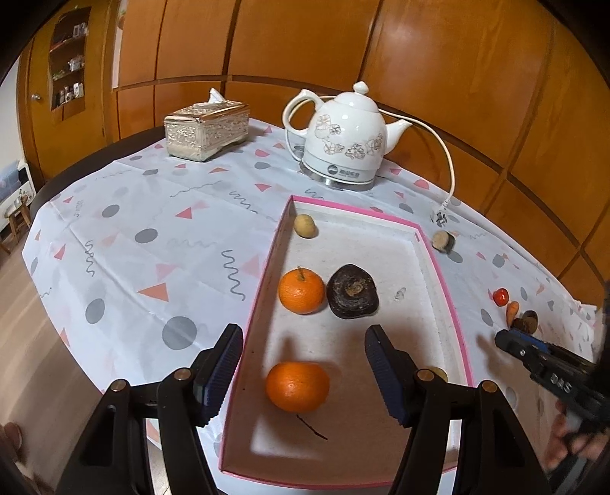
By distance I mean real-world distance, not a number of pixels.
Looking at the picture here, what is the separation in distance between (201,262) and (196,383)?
0.17 meters

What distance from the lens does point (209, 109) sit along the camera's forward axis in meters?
0.35

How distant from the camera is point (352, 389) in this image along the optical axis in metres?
0.16

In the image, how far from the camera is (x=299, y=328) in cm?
19.1

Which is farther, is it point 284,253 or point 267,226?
point 267,226

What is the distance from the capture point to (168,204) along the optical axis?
0.926 ft

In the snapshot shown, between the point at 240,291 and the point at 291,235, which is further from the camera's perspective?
the point at 291,235

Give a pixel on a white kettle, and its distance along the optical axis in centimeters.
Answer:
(343, 145), 33.6 centimeters

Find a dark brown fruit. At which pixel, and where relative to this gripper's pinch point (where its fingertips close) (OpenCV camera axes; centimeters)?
(353, 291), offset (4.4, -1.2, 6.8)

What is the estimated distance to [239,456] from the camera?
0.363 ft

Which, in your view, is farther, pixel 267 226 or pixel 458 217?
pixel 458 217

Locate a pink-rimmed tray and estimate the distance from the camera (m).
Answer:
(267, 267), 0.201 m

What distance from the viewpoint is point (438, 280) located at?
0.759 feet

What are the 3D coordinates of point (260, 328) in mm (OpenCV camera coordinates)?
(-34, 50, 179)

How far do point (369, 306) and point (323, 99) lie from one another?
465 millimetres

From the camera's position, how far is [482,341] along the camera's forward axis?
21.2 centimetres

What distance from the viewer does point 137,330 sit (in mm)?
155

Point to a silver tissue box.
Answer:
(206, 130)

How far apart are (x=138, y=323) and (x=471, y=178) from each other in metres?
0.62

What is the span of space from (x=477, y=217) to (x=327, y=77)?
18.51 inches

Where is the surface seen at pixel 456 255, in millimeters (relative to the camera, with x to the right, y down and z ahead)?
(245, -16, 318)
